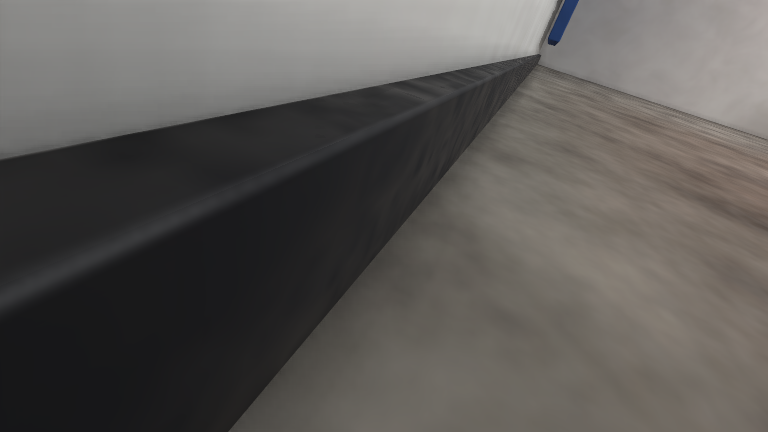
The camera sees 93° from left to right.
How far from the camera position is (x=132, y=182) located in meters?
0.078

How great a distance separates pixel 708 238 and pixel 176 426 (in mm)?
698

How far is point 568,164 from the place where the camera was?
2.286ft

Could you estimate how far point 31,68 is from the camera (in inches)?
2.94

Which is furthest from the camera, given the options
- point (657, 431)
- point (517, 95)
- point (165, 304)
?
point (517, 95)

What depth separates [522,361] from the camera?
0.232m

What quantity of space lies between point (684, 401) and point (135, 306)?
0.316 meters

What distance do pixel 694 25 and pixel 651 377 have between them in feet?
17.705

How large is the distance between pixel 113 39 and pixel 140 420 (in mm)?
92

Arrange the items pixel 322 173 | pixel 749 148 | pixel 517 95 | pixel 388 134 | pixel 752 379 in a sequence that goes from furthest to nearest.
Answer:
pixel 749 148, pixel 517 95, pixel 752 379, pixel 388 134, pixel 322 173

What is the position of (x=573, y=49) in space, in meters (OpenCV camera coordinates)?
(2.323, -2.041, 4.493)

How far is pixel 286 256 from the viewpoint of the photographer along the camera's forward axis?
12.8 cm

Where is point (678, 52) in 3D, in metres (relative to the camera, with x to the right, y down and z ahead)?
(3.322, -1.844, 4.135)

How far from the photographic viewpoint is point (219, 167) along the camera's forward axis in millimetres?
94

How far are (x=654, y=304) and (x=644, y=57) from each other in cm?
518.4

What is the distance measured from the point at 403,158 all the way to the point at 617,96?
3.937 metres

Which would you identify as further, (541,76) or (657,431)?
(541,76)

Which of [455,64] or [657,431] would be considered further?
[455,64]

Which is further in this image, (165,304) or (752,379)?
(752,379)

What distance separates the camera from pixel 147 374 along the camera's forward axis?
8.5cm

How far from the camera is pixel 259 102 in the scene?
0.470 ft

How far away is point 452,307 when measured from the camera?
0.257 metres

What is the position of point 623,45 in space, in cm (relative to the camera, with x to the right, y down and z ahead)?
(280.7, -199.8, 429.6)
